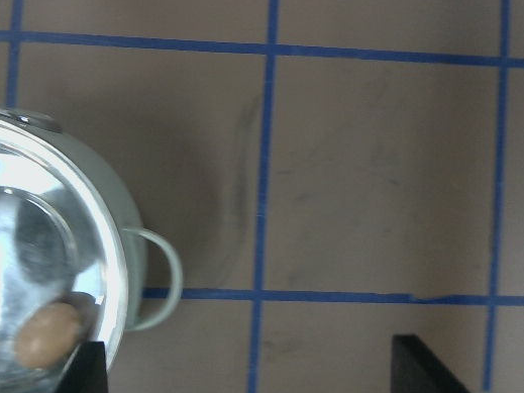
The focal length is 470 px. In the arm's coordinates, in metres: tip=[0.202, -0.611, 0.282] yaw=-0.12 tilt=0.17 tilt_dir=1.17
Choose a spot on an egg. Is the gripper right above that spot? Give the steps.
Egg: at (49, 334)
Going straight down, the gripper lands at: (211, 258)
Offset right in the picture ≈ -0.121 m
Offset up in the picture ≈ -0.042 m
Picture right, in the arm's axes = (cos(yaw), sin(yaw)) = (cos(-0.12), sin(-0.12)) = (0.993, -0.120)
Picture up, in the arm's axes = (-sin(yaw), cos(yaw)) = (0.120, 0.993)
Move = offset right × picture right + offset up × picture up = -0.121 × (0.993, -0.120) + (-0.042) × (0.120, 0.993) = (-0.125, -0.027) m
Target = tip + move = (0.202, -0.611) + (-0.125, -0.027) = (0.077, -0.638) m
Length of the move = √((-0.125)² + (-0.027)²) = 0.128 m
Lined up (within 0.02 m)? 0.128 ≥ 0.02, so no
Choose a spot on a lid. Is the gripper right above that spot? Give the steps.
Lid: at (4, 251)
Going straight down, the gripper lands at: (211, 258)
Offset right in the picture ≈ -0.166 m
Offset up in the picture ≈ 0.015 m
Picture right, in the arm's axes = (cos(yaw), sin(yaw)) = (cos(-0.12), sin(-0.12)) = (0.993, -0.120)
Picture up, in the arm's axes = (-sin(yaw), cos(yaw)) = (0.120, 0.993)
Move = offset right × picture right + offset up × picture up = -0.166 × (0.993, -0.120) + 0.015 × (0.120, 0.993) = (-0.163, 0.035) m
Target = tip + move = (0.202, -0.611) + (-0.163, 0.035) = (0.039, -0.576) m
Length of the move = √((-0.163)² + 0.035²) = 0.167 m
Lined up (within 0.02 m)? 0.167 ≥ 0.02, so no
